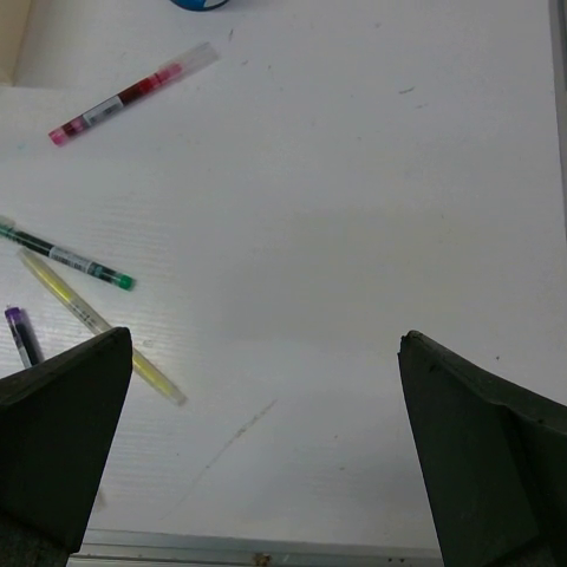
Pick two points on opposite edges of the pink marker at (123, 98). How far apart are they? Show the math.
Real span: about 14.4 cm
Edges: (50, 138), (213, 49)
Apparent span = sqrt((213 - 50)^2 + (138 - 49)^2) = 186 px
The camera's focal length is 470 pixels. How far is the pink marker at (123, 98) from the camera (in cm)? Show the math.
Distance from the camera = focal length * real span / apparent span = 470 * 14.4 / 186 = 36.4 cm
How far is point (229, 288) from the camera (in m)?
0.33
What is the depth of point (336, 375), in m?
0.32
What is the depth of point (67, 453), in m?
0.11
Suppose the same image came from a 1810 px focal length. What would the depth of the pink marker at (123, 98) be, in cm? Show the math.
Distance from the camera = focal length * real span / apparent span = 1810 * 14.4 / 186 = 140.1 cm
